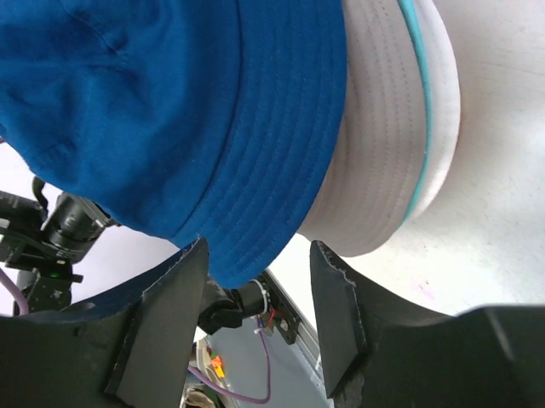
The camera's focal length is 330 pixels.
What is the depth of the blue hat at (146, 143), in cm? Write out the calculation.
Physical span ≈ 16.8 cm
Edges: (8, 143), (335, 143)
Span in pixels = 335 − 8 = 327 px
Distance from the camera = focal length × physical span ÷ span in pixels = 330 × 16.8 ÷ 327 = 17.0 cm
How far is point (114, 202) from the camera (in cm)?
17.6
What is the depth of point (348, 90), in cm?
17.5
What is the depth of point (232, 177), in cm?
17.7
